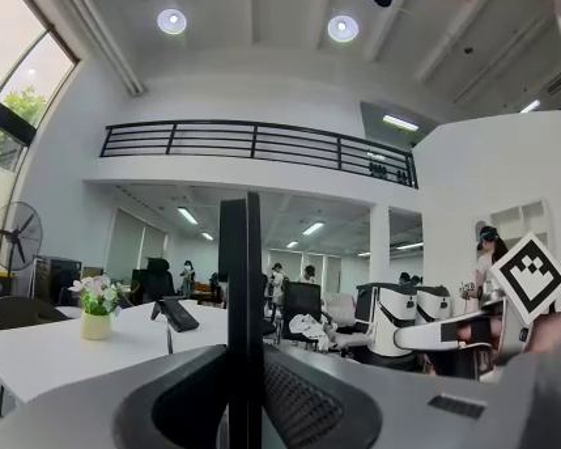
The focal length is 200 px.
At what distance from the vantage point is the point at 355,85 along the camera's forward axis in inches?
157.29

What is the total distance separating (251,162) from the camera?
3.109 meters

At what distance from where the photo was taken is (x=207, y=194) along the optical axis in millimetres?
3984

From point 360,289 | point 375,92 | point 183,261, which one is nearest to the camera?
point 360,289

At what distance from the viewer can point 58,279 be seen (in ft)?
5.121

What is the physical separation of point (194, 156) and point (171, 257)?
3.843m

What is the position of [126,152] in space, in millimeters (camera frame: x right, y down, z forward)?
(-2943, -1529, 3097)

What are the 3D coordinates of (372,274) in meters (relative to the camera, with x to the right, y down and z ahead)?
(1.520, 0.780, 3.130)

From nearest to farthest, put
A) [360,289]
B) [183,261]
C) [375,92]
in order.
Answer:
[360,289], [375,92], [183,261]

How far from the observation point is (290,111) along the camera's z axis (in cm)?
380.6

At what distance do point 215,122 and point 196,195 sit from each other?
1.555m

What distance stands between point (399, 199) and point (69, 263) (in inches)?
212.60

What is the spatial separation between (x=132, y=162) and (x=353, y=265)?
6393 mm

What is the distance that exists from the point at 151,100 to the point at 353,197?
4673 millimetres

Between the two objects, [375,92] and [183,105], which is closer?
[183,105]

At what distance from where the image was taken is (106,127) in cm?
306.6

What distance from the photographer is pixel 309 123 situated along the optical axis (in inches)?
149.67

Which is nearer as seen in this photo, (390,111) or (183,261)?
(390,111)

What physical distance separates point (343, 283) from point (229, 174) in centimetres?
485.4

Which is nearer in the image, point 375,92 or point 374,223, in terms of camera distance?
point 374,223

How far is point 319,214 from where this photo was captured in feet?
15.223

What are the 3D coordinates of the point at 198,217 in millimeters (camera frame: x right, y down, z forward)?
(-2241, -213, 5112)

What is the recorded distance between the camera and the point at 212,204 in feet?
14.421
